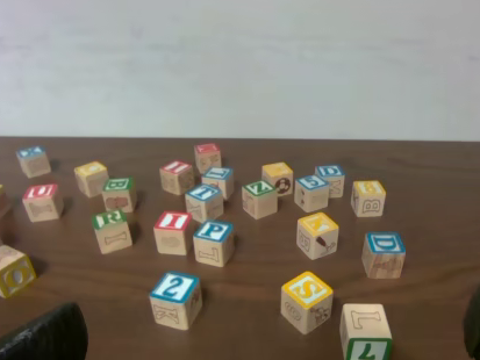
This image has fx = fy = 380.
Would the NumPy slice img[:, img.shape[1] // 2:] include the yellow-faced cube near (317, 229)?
Yes
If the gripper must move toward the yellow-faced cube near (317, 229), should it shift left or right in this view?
Right
